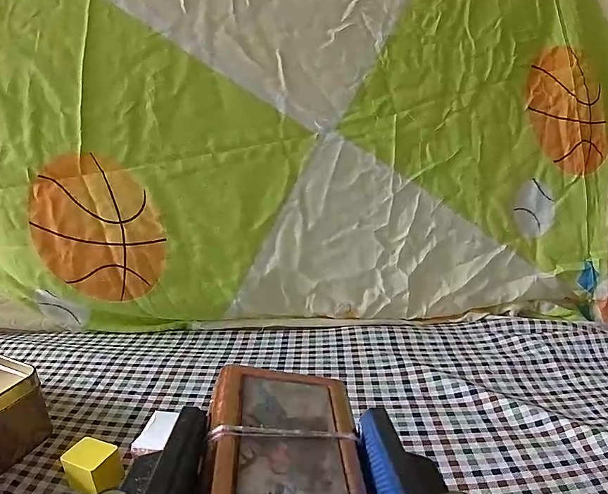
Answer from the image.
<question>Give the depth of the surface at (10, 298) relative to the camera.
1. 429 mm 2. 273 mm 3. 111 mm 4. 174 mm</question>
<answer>1</answer>
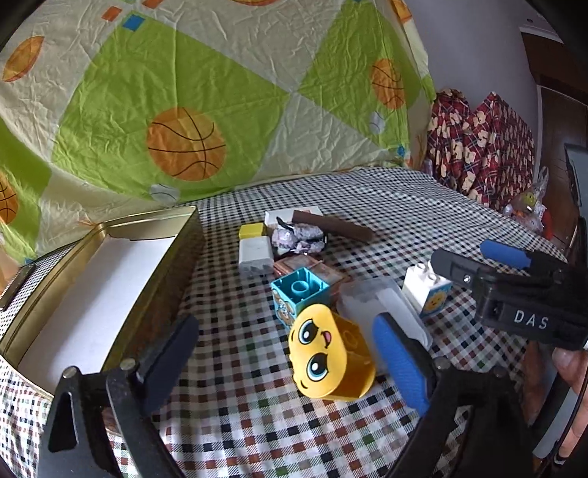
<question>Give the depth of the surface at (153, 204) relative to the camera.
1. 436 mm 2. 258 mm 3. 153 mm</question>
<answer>1</answer>
